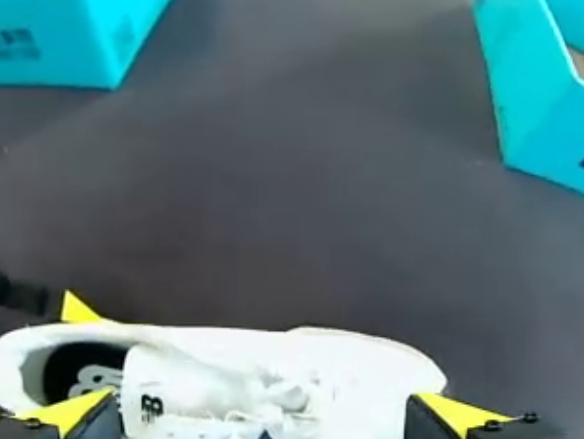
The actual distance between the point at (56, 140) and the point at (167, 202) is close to 14 cm.
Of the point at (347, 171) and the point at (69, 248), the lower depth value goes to the point at (69, 248).
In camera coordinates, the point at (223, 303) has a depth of 30 cm.
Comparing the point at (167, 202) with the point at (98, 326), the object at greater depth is the point at (167, 202).
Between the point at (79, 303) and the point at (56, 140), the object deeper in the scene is the point at (56, 140).
